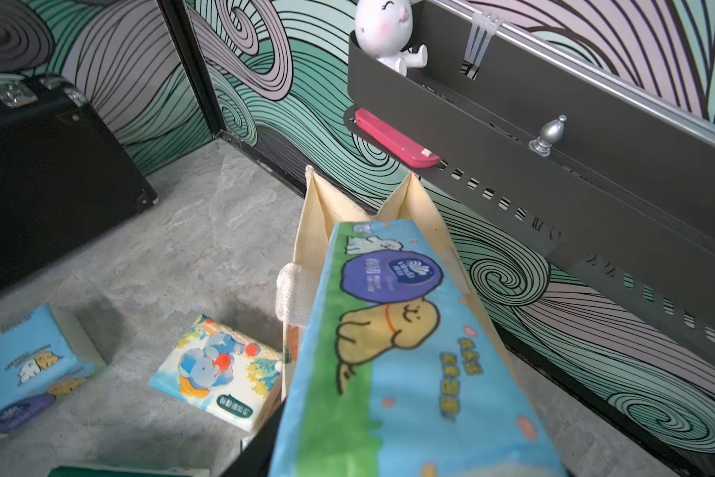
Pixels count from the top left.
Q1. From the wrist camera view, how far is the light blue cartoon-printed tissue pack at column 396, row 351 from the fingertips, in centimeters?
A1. 2.4

